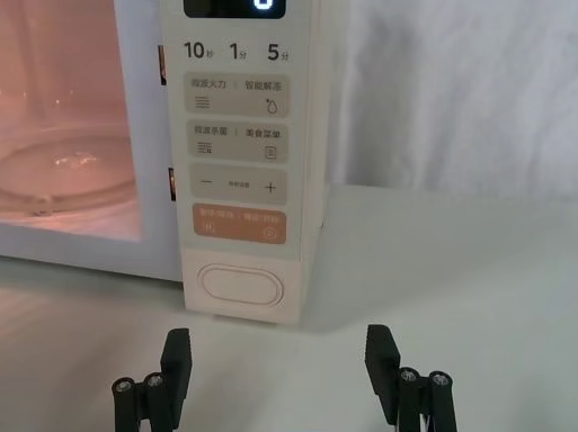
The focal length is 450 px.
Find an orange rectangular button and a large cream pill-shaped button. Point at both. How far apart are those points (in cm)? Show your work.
Orange rectangular button: at (214, 221), depth ≈ 27.4 cm
Large cream pill-shaped button: at (227, 282), depth ≈ 29.2 cm
Gap across the image ≈ 4.2 cm
Depth gap = 29.2 - 27.4 = 1.8 cm
Distance = sqrt(gap across the image^2 + depth gap^2) = sqrt(4.2^2 + 1.8^2) = 4.6 cm
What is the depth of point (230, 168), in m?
0.26
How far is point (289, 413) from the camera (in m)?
0.25
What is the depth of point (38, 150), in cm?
49.4
